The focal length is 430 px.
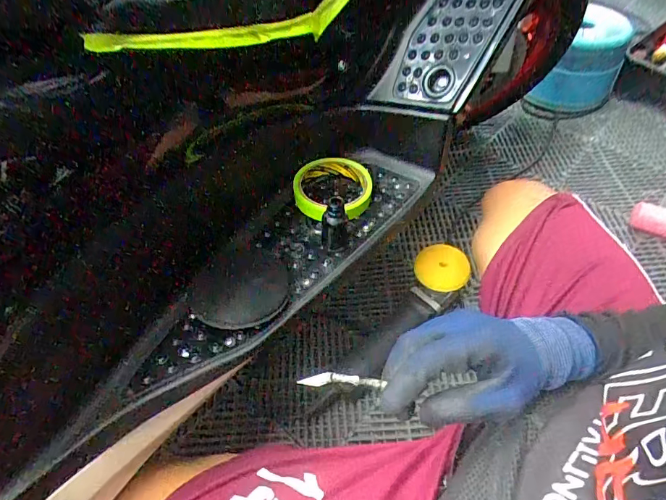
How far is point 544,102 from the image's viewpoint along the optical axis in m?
1.029

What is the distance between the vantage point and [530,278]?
0.502 m

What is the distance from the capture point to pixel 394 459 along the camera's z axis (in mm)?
426

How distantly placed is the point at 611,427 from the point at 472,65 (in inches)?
13.46

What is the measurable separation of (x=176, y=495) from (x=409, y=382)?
0.849ft

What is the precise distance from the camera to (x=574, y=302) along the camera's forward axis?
1.539ft

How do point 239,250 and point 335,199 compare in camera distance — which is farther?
point 335,199

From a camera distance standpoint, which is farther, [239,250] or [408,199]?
[408,199]

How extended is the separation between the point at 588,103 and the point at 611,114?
0.187ft

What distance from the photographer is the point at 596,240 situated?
19.61 inches

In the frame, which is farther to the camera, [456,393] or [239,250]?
[239,250]

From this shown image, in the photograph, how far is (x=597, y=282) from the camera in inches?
18.53

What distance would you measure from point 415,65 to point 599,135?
0.750 m

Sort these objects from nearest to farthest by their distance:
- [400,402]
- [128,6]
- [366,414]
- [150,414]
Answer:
[400,402] < [150,414] < [128,6] < [366,414]

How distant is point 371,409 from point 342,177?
402 millimetres

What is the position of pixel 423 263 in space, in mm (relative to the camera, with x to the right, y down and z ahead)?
(148, 22, 710)

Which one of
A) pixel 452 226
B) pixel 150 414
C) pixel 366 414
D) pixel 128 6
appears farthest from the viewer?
pixel 452 226

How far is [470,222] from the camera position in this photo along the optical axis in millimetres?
915

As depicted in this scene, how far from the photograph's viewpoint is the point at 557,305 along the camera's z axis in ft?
1.559

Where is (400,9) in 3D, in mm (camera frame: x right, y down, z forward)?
(63, -224, 403)

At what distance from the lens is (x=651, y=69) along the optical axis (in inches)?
38.81

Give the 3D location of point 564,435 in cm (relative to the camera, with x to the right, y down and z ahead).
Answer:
(17.0, 13.7, 31.8)

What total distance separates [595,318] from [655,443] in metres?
0.183
